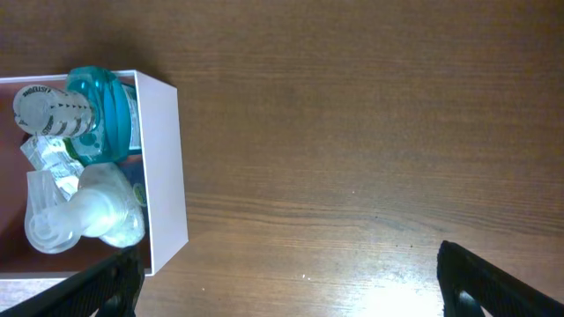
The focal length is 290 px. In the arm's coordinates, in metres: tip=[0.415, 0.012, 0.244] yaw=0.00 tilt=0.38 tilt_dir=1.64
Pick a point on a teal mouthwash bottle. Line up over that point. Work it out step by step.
Teal mouthwash bottle: pixel (89, 114)
Where the gripper would land: (286, 176)
Offset right in the image ≈ -0.140 m
Offset up in the image ≈ 0.060 m
Image right, in the arm's axes = (cos(yaw), sin(yaw)) = (cos(0.00), sin(0.00)) = (1.000, 0.000)
Image up, in the arm's axes = (-sin(yaw), cos(yaw)) = (0.000, 1.000)
Move = offset right × image right + offset up × image up = -0.140 × (1.000, 0.000) + 0.060 × (0.000, 1.000) = (-0.140, 0.060) m
New position = tip + move = (0.415, 0.012) + (-0.140, 0.060) = (0.275, 0.072) m
Length of the move = √((-0.140)² + 0.060²) = 0.152 m
Already lined up (within 0.02 m)? 0.152 ≥ 0.02, so no
